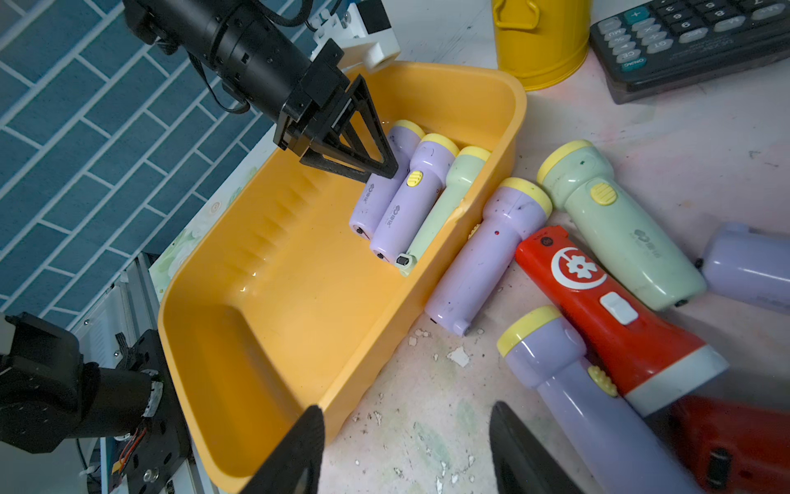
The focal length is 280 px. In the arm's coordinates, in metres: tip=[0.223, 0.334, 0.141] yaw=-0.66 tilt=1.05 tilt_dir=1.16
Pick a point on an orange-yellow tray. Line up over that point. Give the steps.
Orange-yellow tray: pixel (265, 342)
Where the gripper would land: (472, 425)
Gap right in the picture: about -0.213 m
Gap up in the picture: about 0.074 m
Picture right, in the arm's axes = (cos(yaw), sin(yaw)) = (cos(-0.66), sin(-0.66)) = (0.790, -0.613)
Picture up, in the arm's axes = (-sin(yaw), cos(yaw)) = (0.613, 0.790)
Move = gap right * picture right + gap up * picture up = -0.213 * (0.790, -0.613) + 0.074 * (0.613, 0.790) = (-0.123, 0.189) m
New position = tip + move = (0.223, 0.334) + (-0.123, 0.189) = (0.100, 0.523) m
Length of the move = sqrt((-0.123)^2 + 0.189^2) = 0.225 m
Lined up already (within 0.02 m)? 0.225 >= 0.02, so no
